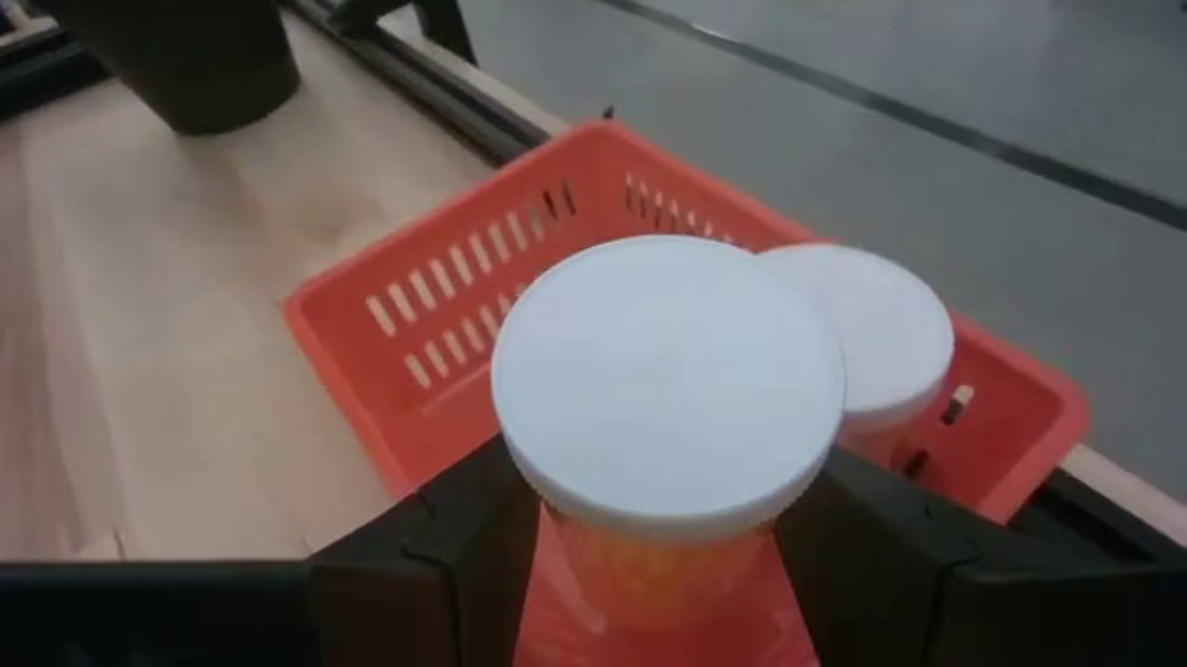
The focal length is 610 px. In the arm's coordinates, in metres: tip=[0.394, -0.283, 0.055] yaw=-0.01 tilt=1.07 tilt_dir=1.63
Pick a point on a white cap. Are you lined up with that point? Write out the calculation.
White cap: pixel (668, 380)
Where the gripper would land, going straight down: (653, 439)
Gap right in the picture ≈ 0.003 m
Gap up in the picture ≈ -0.013 m (measured in the arm's xy plane; from this camera angle, the point appears above the landing spot)
Picture right, in the arm's axes = (cos(yaw), sin(yaw)) = (cos(-0.01), sin(-0.01)) = (1.000, -0.010)
Picture up, in the arm's axes = (-sin(yaw), cos(yaw)) = (0.010, 1.000)
Move = gap right * picture right + gap up * picture up = 0.003 * (1.000, -0.010) + (-0.013) * (0.010, 1.000) = (0.003, -0.013) m
Target = tip + move = (0.394, -0.283) + (0.003, -0.013) = (0.397, -0.296) m
Distance to move = sqrt(0.003^2 + (-0.013)^2) = 0.013 m
Lined up (within 0.02 m)? 0.013 < 0.02, so yes
